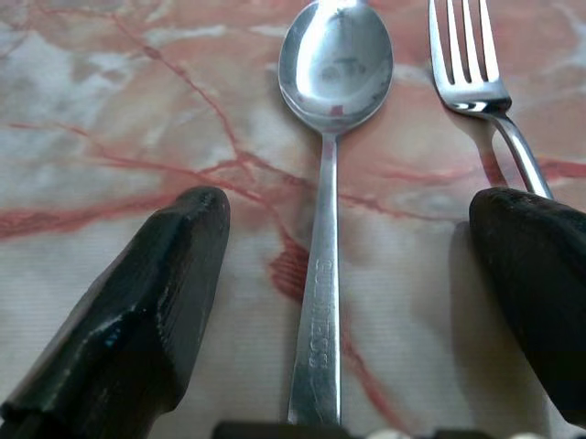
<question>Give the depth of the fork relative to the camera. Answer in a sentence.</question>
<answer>The z-distance from the camera to the fork is 0.131 meters.</answer>
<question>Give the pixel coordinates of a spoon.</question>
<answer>[325, 184]</answer>
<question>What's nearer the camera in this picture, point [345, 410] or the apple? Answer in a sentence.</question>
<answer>I can't see the apple here.</answer>
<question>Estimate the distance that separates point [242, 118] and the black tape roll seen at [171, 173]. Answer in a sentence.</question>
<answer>I don't see the black tape roll anywhere in the frame.</answer>
